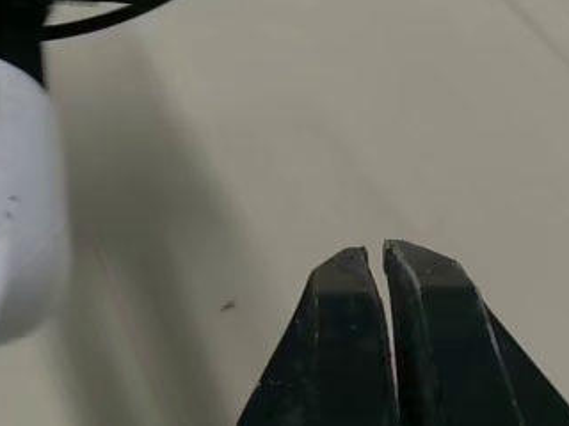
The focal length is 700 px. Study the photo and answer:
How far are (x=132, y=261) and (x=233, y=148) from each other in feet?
0.238

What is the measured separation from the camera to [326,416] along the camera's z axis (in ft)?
0.207

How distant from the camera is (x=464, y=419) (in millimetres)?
63

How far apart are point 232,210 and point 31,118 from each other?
19.3 centimetres

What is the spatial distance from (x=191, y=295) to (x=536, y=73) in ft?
0.718

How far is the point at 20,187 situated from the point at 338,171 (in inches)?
8.86

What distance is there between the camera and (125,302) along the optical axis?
10.72 inches

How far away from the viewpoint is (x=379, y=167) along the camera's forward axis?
31.7cm

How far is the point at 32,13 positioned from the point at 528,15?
0.307 metres

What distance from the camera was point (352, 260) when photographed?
0.094m

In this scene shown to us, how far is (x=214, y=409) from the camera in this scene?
24.8 centimetres

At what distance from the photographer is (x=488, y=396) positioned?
2.55 inches

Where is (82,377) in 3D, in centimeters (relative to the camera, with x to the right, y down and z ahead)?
(-7.2, 5.9, 25.4)

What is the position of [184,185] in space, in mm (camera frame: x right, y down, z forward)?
(-44, -12, 307)

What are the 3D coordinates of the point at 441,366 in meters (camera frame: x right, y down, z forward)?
(0.015, 0.015, 0.068)

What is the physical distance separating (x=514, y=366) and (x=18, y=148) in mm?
76

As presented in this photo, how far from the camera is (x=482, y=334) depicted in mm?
71

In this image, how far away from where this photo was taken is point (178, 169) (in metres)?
0.312
